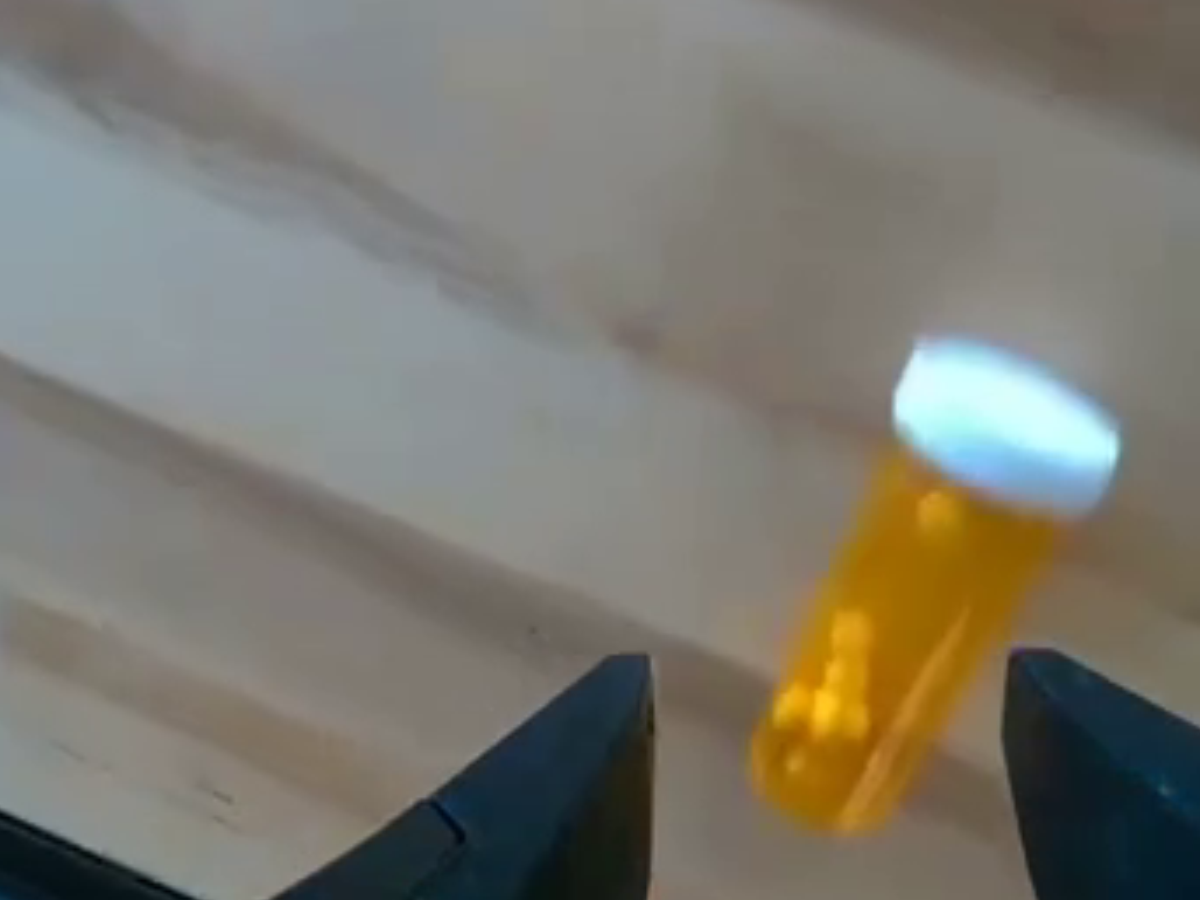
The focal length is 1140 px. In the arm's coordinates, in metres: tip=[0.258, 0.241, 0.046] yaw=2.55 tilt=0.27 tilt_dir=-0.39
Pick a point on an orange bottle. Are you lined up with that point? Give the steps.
Orange bottle: pixel (1002, 460)
Spot straight below the gripper: (911, 502)
Offset right in the image ≈ 0.012 m
Offset up in the image ≈ 0.008 m
Image right, in the arm's axes = (cos(yaw), sin(yaw)) = (cos(2.55), sin(2.55)) = (-0.830, 0.558)
Image up, in the arm's axes = (-sin(yaw), cos(yaw)) = (-0.558, -0.830)
Move = offset right × image right + offset up × image up = 0.012 × (-0.830, 0.558) + 0.008 × (-0.558, -0.830) = (-0.014, 0.000) m
Target = tip + move = (0.258, 0.241) + (-0.014, 0.000) = (0.244, 0.241) m
Length of the move = √((-0.014)² + 0.000²) = 0.014 m
Lined up (within 0.02 m)? 0.014 < 0.02, so yes
